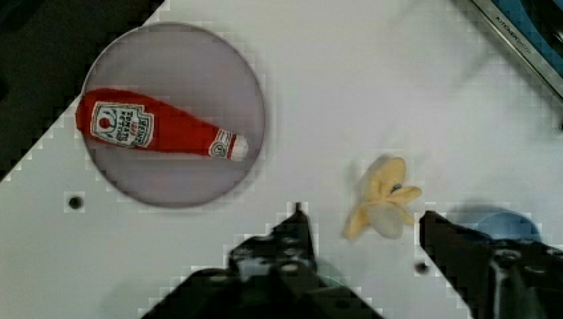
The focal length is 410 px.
- Compute the depth of the surface at (502, 44) in camera coordinates. I need it in cm.
= 57.9
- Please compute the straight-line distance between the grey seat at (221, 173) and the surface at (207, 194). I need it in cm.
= not in the image
- What is the distance between the surface at (414, 254) and the surface at (303, 55), measured point to point, in cm?
= 31.9
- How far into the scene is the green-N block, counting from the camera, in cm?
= green-N block not found
